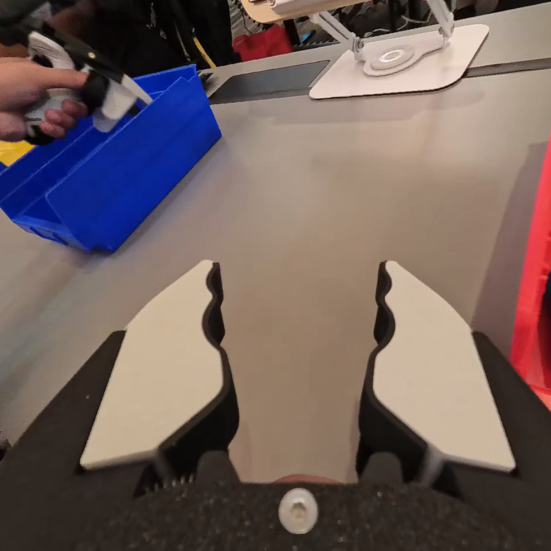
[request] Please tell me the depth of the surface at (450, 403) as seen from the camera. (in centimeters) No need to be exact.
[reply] Approximately 7cm.
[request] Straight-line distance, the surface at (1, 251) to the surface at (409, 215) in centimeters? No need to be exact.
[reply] Approximately 68cm.
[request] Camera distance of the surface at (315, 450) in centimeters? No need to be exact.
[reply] Approximately 20cm.
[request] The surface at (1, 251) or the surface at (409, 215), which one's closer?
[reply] The surface at (409, 215).
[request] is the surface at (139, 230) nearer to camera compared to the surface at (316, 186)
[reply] No.
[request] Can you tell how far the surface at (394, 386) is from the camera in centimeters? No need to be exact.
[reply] Approximately 7cm.
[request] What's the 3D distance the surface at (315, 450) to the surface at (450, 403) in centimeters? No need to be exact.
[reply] Approximately 16cm.
